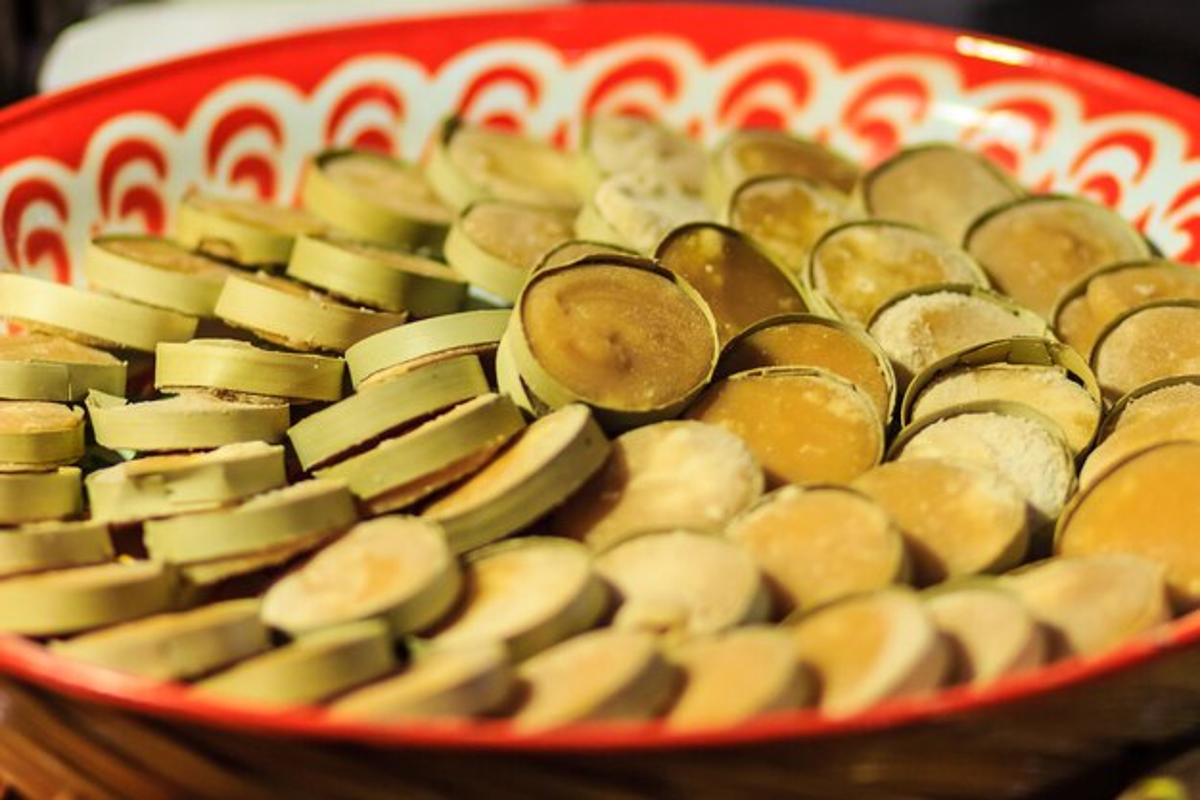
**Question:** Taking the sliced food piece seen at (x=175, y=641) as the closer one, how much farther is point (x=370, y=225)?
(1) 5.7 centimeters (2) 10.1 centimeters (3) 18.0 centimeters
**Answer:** 3

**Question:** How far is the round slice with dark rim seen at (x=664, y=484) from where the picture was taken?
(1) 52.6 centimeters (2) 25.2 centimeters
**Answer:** 1

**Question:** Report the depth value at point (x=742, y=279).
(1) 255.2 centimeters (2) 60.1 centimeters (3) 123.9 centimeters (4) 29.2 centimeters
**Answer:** 2

